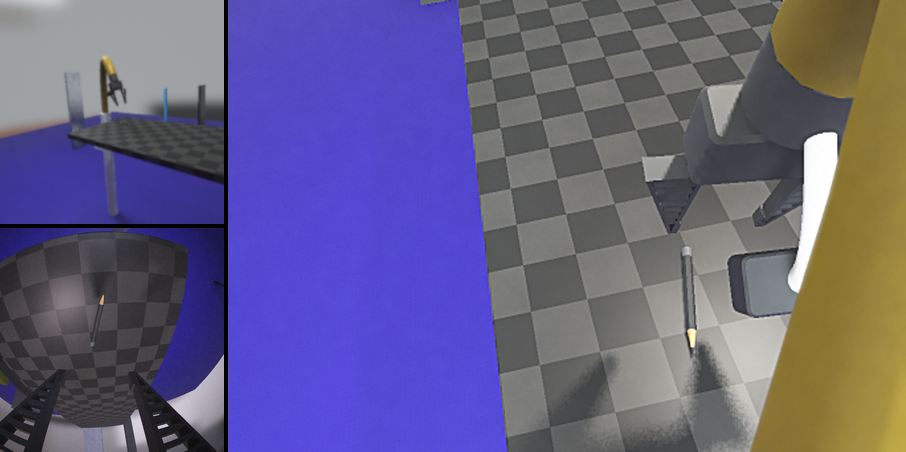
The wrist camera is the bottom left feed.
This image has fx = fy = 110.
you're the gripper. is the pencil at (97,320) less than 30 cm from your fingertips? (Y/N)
Y.
